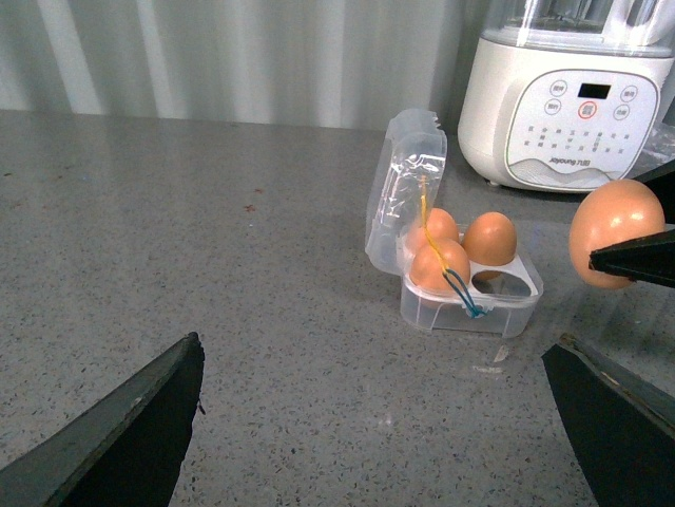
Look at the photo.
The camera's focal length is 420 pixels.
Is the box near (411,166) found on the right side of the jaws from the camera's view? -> yep
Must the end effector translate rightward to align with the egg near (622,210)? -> yep
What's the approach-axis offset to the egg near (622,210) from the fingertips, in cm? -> 11.8 centimetres
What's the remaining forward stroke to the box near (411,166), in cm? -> 16.8 centimetres
